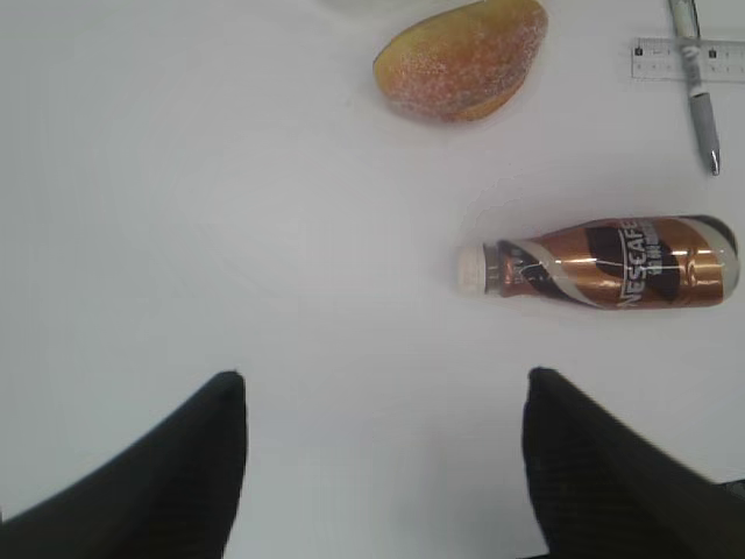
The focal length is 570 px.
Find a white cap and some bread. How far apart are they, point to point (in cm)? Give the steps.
White cap: at (472, 261), depth ≈ 35.9 cm
Bread: at (461, 63), depth ≈ 34.3 cm
Offset in the image plane ≈ 11.8 cm
Depth offset = 35.9 - 34.3 = 1.6 cm
Total distance = √(offset in the image plane² + depth offset²) = √(11.8² + 1.6²) = 11.9 cm
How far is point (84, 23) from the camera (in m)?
0.42
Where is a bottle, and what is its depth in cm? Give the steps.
Location: (637, 262)
Edge pixels: (597, 221), (600, 307)
Size in the image = √((600 - 597)² + (307 - 221)²) = 86 px
Real size ≈ 5.3 cm
Distance = focal length × real size / size in the image = 570 × 5.3 / 86 = 35.1 cm
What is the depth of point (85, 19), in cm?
41.9
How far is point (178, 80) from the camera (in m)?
0.41
